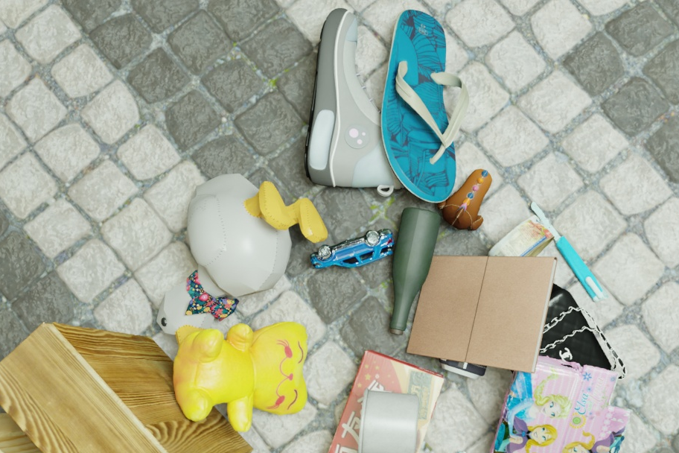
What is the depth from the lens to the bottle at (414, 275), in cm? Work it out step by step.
Opposite edges: (423, 208), (396, 334)
Real span parallel to the image plane ≈ 17.7 cm
Apparent span = √((423 - 396)² + (334 - 208)²) = 129 px
Focal length ≈ 680 px
Distance from the camera = focal length · real span / apparent span = 680 · 17.7 / 129 = 93.3 cm
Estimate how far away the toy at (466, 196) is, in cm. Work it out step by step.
Opposite edges: (443, 219), (490, 174)
Real span parallel to the image plane ≈ 8.8 cm
Apparent span = √((490 - 443)² + (219 - 174)²) = 65 px
Distance from the camera = focal length · real span / apparent span = 680 · 8.8 / 65 = 92.1 cm
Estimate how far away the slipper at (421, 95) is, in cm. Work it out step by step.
Opposite edges: (437, 21), (410, 192)
Real span parallel to the image plane ≈ 23.6 cm
Apparent span = √((437 - 410)² + (192 - 21)²) = 173 px
Distance from the camera = focal length · real span / apparent span = 680 · 23.6 / 173 = 92.8 cm
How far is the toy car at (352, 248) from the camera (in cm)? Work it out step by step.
Opposite edges: (313, 265), (394, 239)
Real span parallel to the image plane ≈ 11.8 cm
Apparent span = √((394 - 313)² + (265 - 239)²) = 85 px
Distance from the camera = focal length · real span / apparent span = 680 · 11.8 / 85 = 94.4 cm
